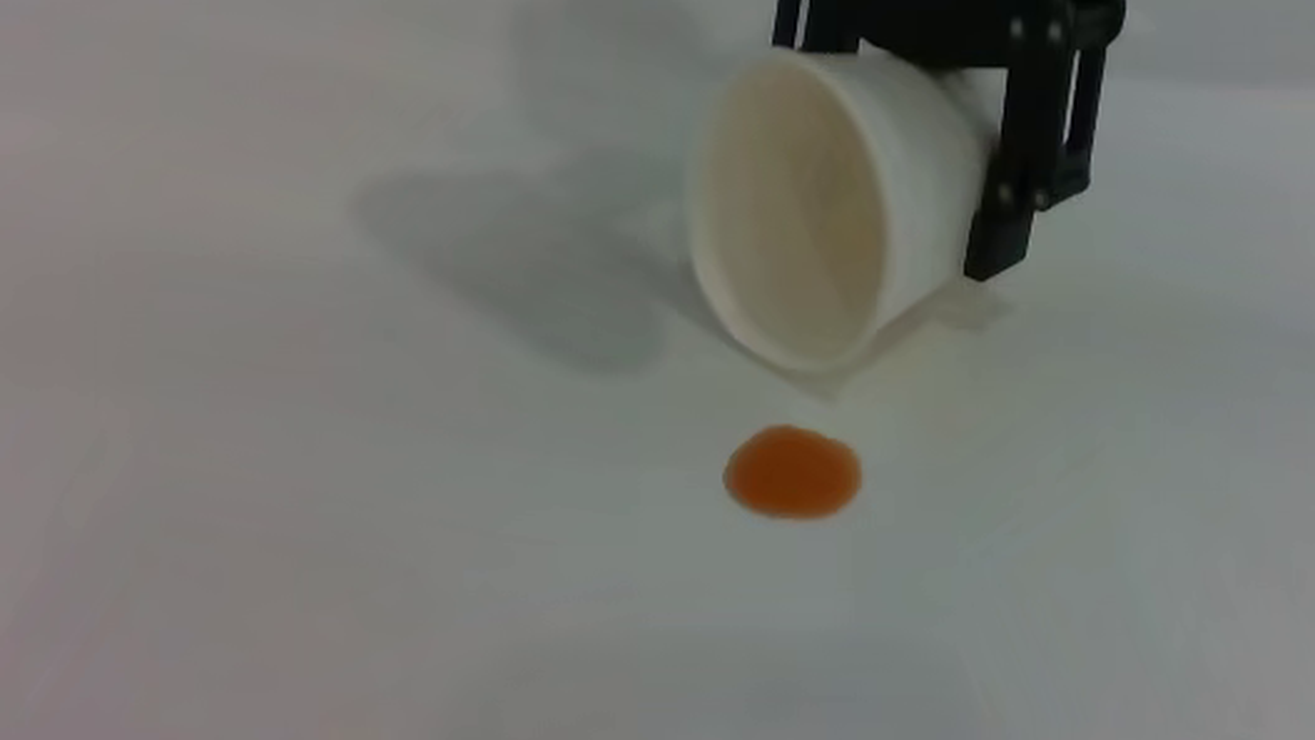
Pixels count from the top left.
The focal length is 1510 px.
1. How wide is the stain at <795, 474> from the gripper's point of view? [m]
0.032
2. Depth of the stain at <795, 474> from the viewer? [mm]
353
